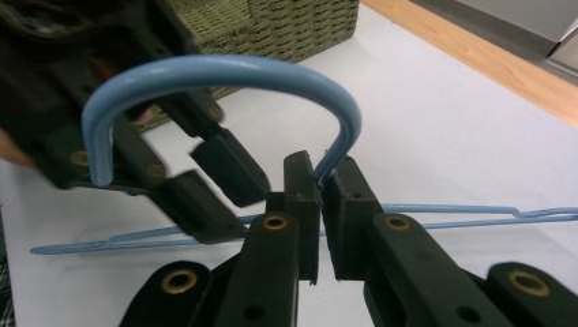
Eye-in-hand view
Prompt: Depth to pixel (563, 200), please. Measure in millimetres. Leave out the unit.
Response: 254

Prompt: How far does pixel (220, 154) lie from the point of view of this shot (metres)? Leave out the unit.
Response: 0.137

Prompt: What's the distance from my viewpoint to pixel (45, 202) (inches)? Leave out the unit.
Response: 10.5

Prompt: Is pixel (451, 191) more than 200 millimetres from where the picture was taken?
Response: yep

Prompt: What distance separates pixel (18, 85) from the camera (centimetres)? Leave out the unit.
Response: 9.1

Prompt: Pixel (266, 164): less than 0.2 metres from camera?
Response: nope

